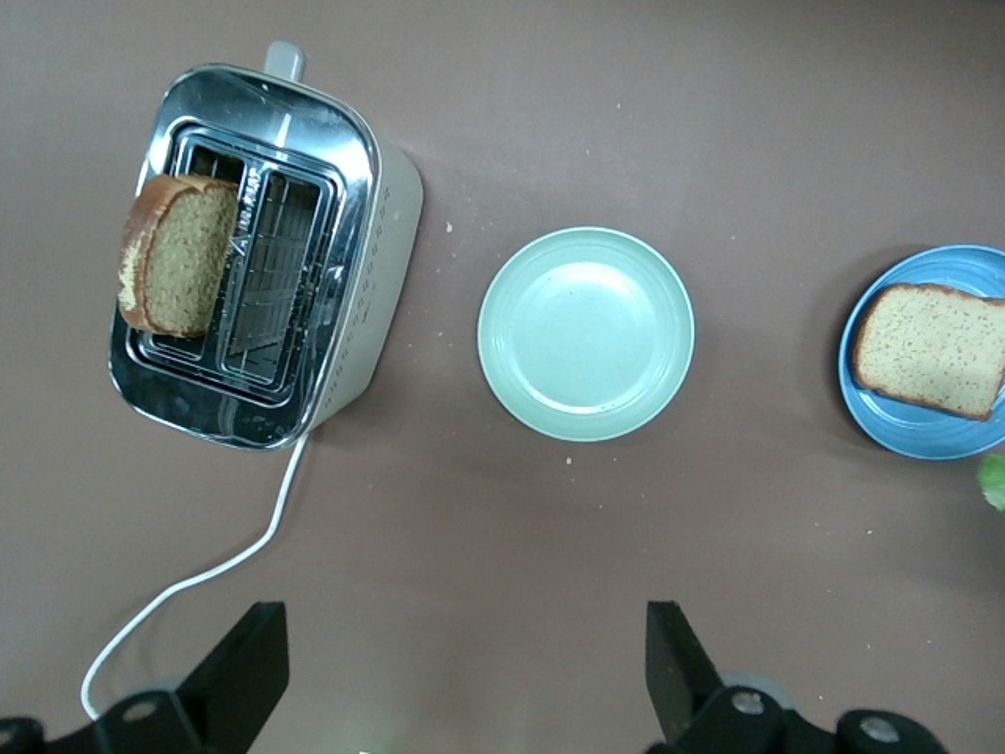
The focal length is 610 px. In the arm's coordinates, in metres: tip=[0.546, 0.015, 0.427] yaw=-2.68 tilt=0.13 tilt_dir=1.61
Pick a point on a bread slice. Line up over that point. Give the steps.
Bread slice: at (182, 215)
Where the gripper would land: (521, 354)
Error right in the picture ≈ -0.201 m
Error up in the picture ≈ 0.122 m
Picture right, in the arm's axes = (cos(yaw), sin(yaw)) = (cos(-2.68), sin(-2.68)) = (-0.895, -0.445)
Picture up, in the arm's axes = (-sin(yaw), cos(yaw)) = (0.445, -0.895)
Move = error right × picture right + error up × picture up = -0.201 × (-0.895, -0.445) + 0.122 × (0.445, -0.895) = (0.234, -0.020) m
Target = tip + move = (0.546, 0.015) + (0.234, -0.020) = (0.780, -0.005) m
Length of the move = √(0.234² + (-0.020)²) = 0.235 m
Lined up before moving (within 0.02 m)? 0.235 ≥ 0.02, so no
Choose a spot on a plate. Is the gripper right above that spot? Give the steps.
Plate: at (588, 318)
Where the gripper would land: (521, 354)
Error right in the picture ≈ 0.064 m
Error up in the picture ≈ 0.034 m
Picture right, in the arm's axes = (cos(yaw), sin(yaw)) = (cos(-2.68), sin(-2.68)) = (-0.895, -0.445)
Picture up, in the arm's axes = (-sin(yaw), cos(yaw)) = (0.445, -0.895)
Move = error right × picture right + error up × picture up = 0.064 × (-0.895, -0.445) + 0.034 × (0.445, -0.895) = (-0.042, -0.059) m
Target = tip + move = (0.546, 0.015) + (-0.042, -0.059) = (0.504, -0.044) m
Length of the move = √((-0.042)² + (-0.059)²) = 0.072 m
Lined up (within 0.02 m)? 0.072 ≥ 0.02, so no
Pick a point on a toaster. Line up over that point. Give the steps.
Toaster: at (330, 195)
Where the gripper would land: (521, 354)
Error right in the picture ≈ -0.116 m
Error up in the picture ≈ 0.133 m
Picture right, in the arm's axes = (cos(yaw), sin(yaw)) = (cos(-2.68), sin(-2.68)) = (-0.895, -0.445)
Picture up, in the arm's axes = (-sin(yaw), cos(yaw)) = (0.445, -0.895)
Move = error right × picture right + error up × picture up = -0.116 × (-0.895, -0.445) + 0.133 × (0.445, -0.895) = (0.163, -0.067) m
Target = tip + move = (0.546, 0.015) + (0.163, -0.067) = (0.709, -0.052) m
Length of the move = √(0.163² + (-0.067)²) = 0.176 m
Lined up before moving (within 0.02 m)? 0.176 ≥ 0.02, so no
